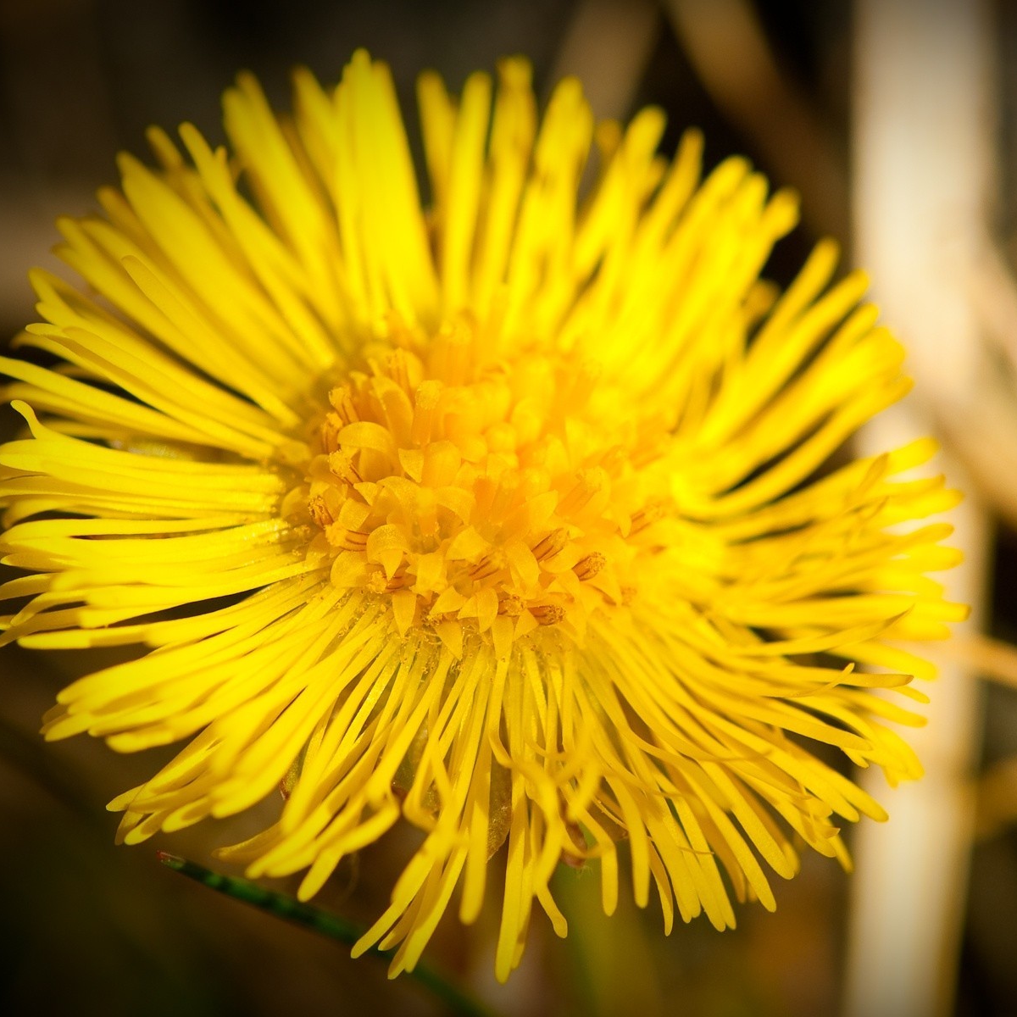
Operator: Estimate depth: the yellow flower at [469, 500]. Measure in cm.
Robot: approximately 3.1 cm
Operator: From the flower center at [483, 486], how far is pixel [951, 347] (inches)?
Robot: approximately 0.9 in
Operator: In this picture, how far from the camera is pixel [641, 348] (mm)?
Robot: approximately 37 mm
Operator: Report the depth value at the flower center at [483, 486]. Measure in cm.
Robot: approximately 3.2 cm
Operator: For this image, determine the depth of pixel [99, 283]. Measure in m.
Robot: approximately 0.030 m
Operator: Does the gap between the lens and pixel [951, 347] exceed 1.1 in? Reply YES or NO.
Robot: YES
